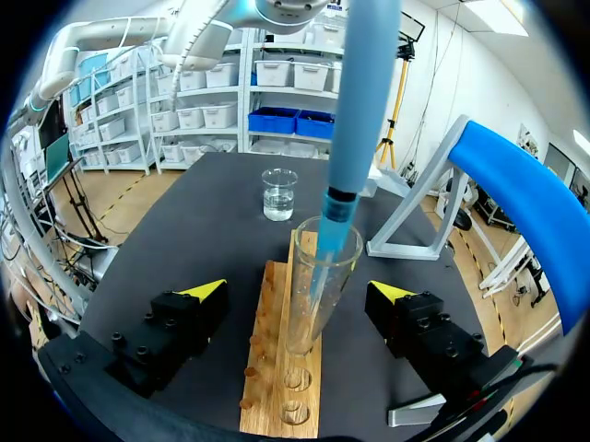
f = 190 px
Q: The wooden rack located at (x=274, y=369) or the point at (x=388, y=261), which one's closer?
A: The wooden rack located at (x=274, y=369)
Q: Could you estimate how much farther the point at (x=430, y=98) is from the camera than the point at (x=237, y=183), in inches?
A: ~47.0 inches
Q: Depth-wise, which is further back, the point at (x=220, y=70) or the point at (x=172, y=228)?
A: The point at (x=220, y=70)
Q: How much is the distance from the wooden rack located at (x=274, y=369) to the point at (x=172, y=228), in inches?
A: ~12.1 inches
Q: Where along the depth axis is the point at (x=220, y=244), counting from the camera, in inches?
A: ~12.2 inches
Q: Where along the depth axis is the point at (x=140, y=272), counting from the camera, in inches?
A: ~9.2 inches
